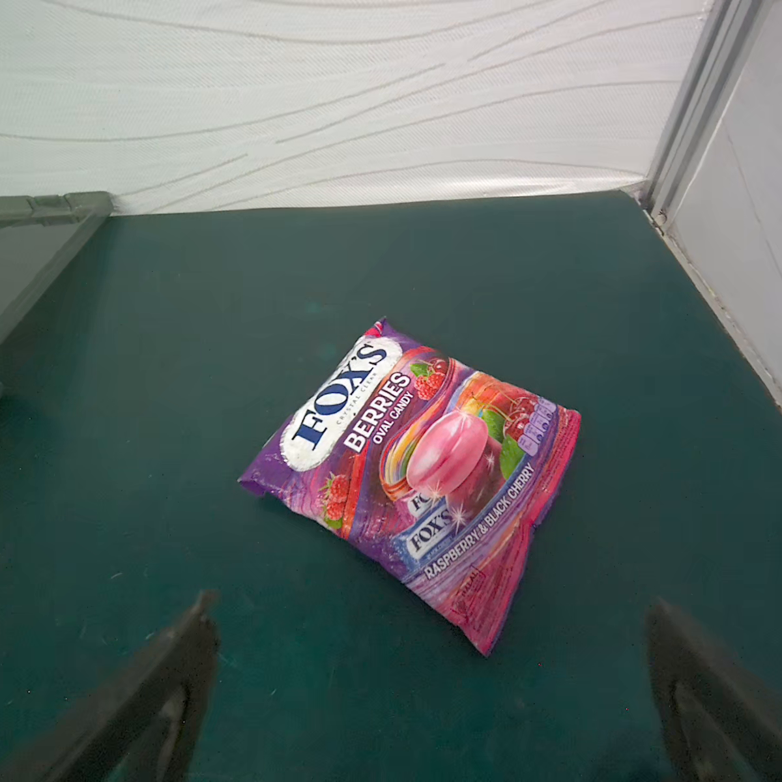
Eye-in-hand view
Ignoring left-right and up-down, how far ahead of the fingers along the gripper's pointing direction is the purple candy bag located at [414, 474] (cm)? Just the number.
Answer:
11.9
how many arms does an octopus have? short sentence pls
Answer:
An octopus has eight arms.
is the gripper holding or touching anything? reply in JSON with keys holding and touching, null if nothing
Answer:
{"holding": null, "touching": null}
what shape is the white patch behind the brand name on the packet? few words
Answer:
a rounded oval
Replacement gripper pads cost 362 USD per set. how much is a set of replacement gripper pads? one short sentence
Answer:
A set costs 362 USD.
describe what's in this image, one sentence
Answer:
A purple and pink bag of Fox's Berries oval candy lies on a dark green surface, with a white sheet-like backdrop behind it and blurry gripper fingers at the bottom corners.
